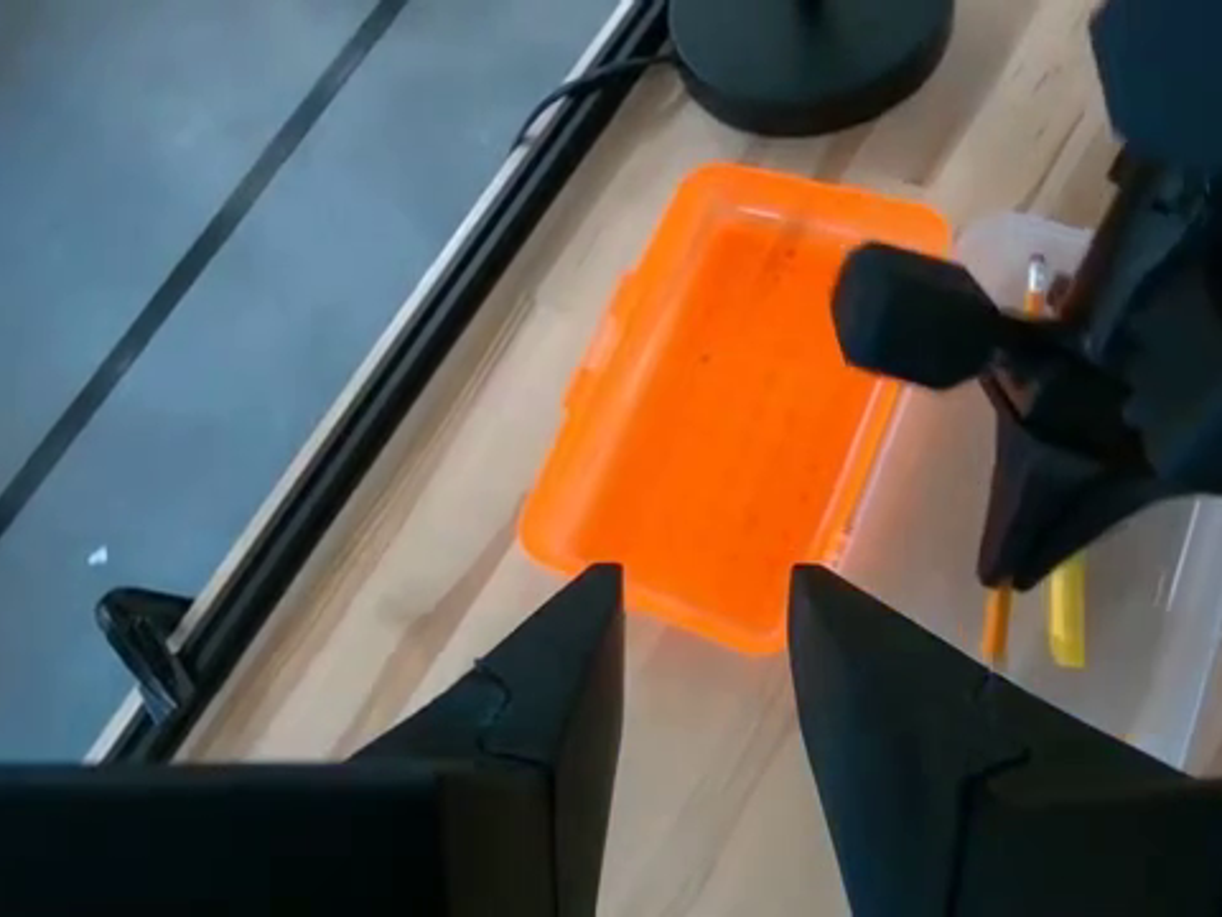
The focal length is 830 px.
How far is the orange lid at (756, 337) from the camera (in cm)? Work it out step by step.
True size ≈ 21.8 cm
Edge pixels: (647, 613), (818, 182)
Size in pixels = √((818 - 647)² + (613 - 182)²) = 464 px
Distance = focal length · true size / size in pixels = 830 · 21.8 / 464 = 39.0 cm
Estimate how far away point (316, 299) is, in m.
1.630
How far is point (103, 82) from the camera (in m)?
2.037
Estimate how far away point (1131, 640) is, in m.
0.322
